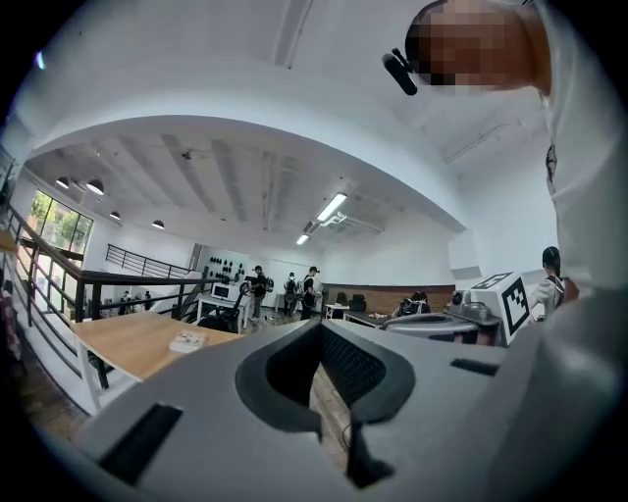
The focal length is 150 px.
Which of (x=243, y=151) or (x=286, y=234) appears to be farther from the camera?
(x=286, y=234)

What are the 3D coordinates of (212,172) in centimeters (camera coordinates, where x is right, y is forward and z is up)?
(-283.3, 322.4, 206.6)

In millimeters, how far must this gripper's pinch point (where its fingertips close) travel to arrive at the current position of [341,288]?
5129

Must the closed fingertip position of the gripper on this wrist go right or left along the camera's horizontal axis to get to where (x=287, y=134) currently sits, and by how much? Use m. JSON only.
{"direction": "left", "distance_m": 0.207}

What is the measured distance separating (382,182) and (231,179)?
3.96 meters

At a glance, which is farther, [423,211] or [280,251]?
[280,251]

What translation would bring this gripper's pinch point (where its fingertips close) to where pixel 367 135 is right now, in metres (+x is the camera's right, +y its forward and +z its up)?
(0.412, 0.931, 1.013)

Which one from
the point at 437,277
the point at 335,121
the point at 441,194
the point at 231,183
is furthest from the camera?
the point at 231,183

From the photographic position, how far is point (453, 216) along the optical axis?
1.34m

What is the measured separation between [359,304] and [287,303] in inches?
108.05

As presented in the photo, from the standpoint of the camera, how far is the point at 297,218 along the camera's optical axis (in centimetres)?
494.8

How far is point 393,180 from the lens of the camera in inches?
42.29

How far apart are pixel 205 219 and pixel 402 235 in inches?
290.01

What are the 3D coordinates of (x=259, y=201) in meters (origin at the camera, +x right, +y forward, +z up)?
(-1.873, 4.455, 1.521)

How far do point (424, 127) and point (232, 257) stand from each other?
7.17m

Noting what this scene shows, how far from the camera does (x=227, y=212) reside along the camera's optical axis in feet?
18.46

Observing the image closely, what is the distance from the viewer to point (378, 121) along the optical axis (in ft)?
3.85

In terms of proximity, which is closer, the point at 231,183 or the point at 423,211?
the point at 423,211

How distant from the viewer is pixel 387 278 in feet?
10.33

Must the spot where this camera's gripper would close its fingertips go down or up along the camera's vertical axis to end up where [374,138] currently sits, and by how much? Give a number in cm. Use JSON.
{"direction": "up", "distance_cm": 101.3}

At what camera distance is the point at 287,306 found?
509.8cm

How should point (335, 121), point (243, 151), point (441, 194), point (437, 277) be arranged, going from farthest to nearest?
point (243, 151) → point (437, 277) → point (441, 194) → point (335, 121)

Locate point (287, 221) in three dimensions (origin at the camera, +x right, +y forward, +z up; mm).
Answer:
(-1140, 5353, 1024)

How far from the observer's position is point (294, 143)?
877 millimetres

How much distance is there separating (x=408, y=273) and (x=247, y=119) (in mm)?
3212

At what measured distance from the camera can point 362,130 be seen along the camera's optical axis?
1037mm

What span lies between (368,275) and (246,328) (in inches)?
130.91
